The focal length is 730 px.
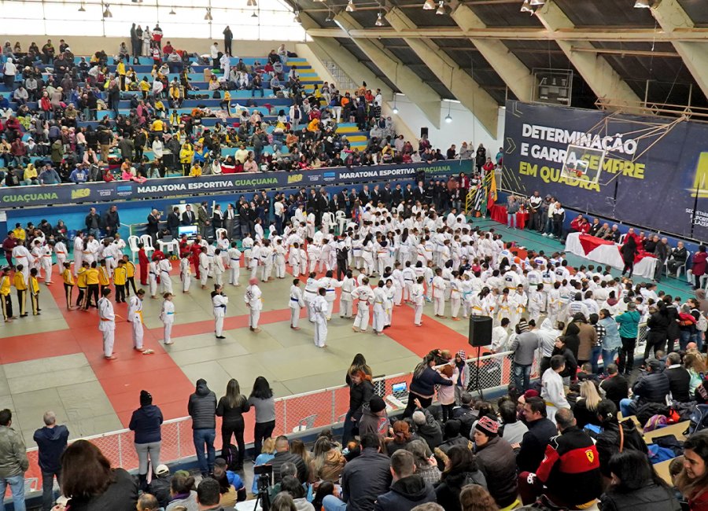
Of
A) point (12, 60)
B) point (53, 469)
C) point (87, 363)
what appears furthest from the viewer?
point (12, 60)

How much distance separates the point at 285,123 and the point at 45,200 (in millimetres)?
12680

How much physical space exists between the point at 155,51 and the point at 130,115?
7.01 meters

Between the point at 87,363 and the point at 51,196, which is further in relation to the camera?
the point at 51,196

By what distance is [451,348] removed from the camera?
1723 centimetres

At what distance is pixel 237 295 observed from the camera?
2084 centimetres

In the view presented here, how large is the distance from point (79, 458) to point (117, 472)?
30 cm

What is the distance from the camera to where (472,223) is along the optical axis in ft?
97.8

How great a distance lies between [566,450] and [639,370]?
31.4ft

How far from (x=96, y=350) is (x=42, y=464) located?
7.32 metres

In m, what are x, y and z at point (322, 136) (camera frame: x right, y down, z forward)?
(-1.46, -5.47, 33.53)

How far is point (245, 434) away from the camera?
12.7 metres

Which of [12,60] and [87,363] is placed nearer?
[87,363]

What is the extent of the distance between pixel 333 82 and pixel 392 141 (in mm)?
5485

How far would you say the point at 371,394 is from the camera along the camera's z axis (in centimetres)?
1081

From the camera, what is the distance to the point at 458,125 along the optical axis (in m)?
36.1

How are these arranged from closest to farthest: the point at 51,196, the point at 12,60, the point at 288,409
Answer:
the point at 288,409
the point at 51,196
the point at 12,60

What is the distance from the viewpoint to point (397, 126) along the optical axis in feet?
124

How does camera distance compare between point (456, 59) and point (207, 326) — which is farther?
point (456, 59)

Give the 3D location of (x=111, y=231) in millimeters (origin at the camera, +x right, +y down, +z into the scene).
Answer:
(-8264, -817, 24859)

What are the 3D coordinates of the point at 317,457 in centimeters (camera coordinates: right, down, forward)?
(-41, 227, 820)

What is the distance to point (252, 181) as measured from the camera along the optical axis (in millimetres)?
28234

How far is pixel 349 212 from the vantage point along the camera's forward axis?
29.6 metres
